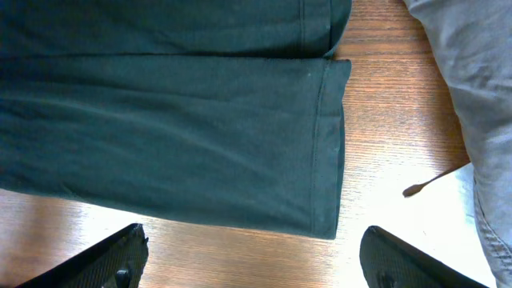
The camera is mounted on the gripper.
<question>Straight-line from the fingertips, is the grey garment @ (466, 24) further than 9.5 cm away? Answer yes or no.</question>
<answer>Yes.</answer>
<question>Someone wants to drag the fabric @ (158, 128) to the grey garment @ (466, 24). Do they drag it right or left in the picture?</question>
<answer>Right.</answer>
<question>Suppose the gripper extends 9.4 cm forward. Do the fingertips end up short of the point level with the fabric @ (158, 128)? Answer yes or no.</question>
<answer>Yes.</answer>
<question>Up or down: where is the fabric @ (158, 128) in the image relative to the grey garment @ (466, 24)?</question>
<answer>Down.</answer>
